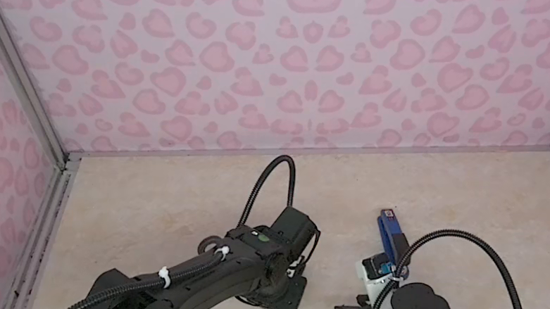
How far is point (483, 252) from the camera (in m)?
0.71
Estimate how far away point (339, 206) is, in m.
1.13
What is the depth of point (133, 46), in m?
1.05
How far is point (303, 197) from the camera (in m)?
1.15
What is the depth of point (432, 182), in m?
1.18
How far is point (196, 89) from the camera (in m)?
1.13
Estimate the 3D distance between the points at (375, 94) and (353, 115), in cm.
7.0
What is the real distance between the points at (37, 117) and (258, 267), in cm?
75.0
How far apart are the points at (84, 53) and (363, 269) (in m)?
0.71
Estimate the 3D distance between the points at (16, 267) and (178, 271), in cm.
67.1
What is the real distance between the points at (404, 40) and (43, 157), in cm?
83.9
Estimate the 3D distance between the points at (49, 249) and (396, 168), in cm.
76.5
